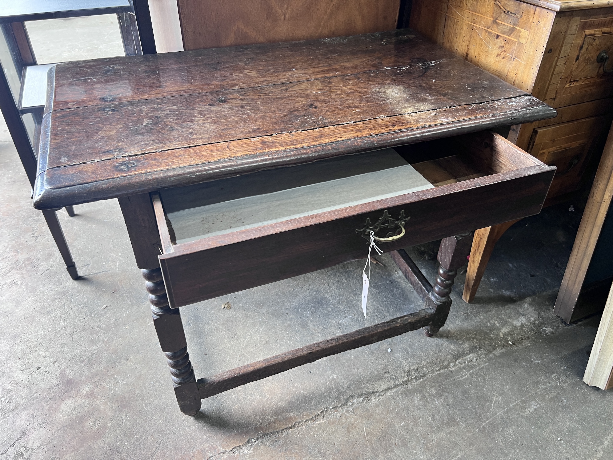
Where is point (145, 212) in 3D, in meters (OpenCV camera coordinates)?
(-0.35, -0.04, 1.01)

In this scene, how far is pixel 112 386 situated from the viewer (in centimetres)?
143

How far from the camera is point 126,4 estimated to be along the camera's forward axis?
1.48 metres

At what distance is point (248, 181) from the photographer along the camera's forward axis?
1152 millimetres

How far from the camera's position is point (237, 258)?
0.85 metres

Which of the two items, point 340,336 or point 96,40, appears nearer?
point 340,336

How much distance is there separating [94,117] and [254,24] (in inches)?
25.9

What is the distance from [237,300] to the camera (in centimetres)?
173

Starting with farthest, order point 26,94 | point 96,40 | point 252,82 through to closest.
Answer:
point 96,40, point 26,94, point 252,82

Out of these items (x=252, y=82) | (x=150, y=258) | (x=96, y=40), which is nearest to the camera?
(x=150, y=258)

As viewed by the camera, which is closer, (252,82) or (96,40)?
(252,82)

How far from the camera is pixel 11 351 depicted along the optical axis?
1531mm

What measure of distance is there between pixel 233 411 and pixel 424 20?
143cm

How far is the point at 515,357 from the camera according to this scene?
1518 millimetres

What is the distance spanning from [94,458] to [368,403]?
0.78 meters

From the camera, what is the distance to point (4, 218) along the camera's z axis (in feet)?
6.89

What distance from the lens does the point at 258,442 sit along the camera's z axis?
1291mm

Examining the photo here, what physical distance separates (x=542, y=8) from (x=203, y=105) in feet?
2.93

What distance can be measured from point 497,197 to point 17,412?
1.44m

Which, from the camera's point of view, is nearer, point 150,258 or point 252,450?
point 150,258

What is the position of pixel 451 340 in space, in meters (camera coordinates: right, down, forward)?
(0.50, 0.38, 1.58)

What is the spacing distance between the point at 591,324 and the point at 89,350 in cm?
173

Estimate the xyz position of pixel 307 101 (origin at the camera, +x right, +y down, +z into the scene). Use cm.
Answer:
(0, -32, 117)
